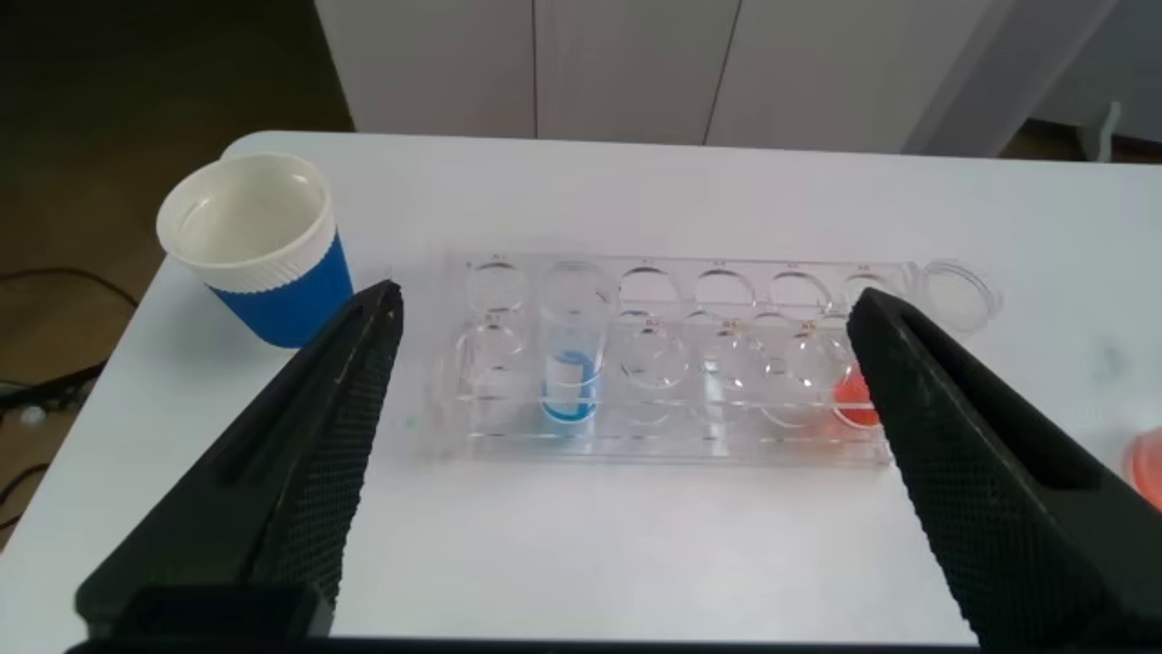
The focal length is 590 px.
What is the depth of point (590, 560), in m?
0.280
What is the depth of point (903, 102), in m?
0.996
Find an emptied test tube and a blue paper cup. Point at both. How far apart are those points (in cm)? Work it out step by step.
Emptied test tube: at (578, 291), depth: about 27.1 cm
Blue paper cup: at (247, 229), depth: about 29.8 cm
Gap in the image plane: about 17.1 cm
Depth gap = 29.8 - 27.1 = 2.7 cm
Total distance = sqrt(gap in the image plane^2 + depth gap^2) = sqrt(17.1^2 + 2.7^2) = 17.3 cm
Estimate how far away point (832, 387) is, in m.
0.282
